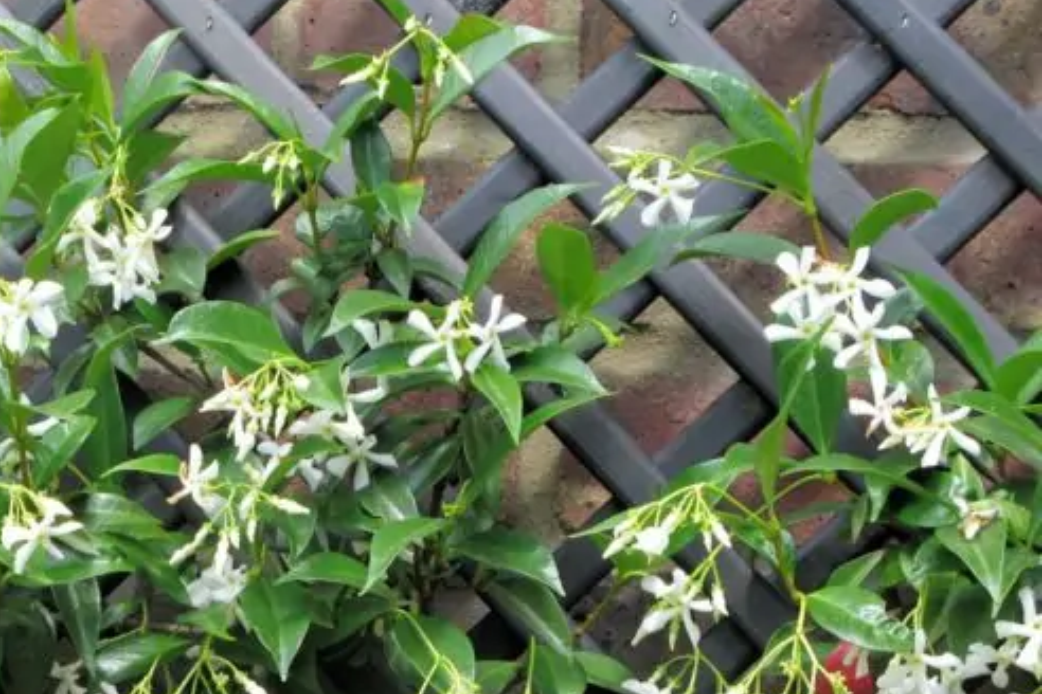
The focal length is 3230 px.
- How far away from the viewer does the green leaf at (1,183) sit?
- The camera is 1.20 metres from the green leaf at (1,183).
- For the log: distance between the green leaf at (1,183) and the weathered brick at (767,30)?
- Roughly 0.35 metres.
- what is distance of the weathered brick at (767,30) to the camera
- It's 1.35 metres away.
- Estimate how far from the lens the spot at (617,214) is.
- Close to 1.28 metres.
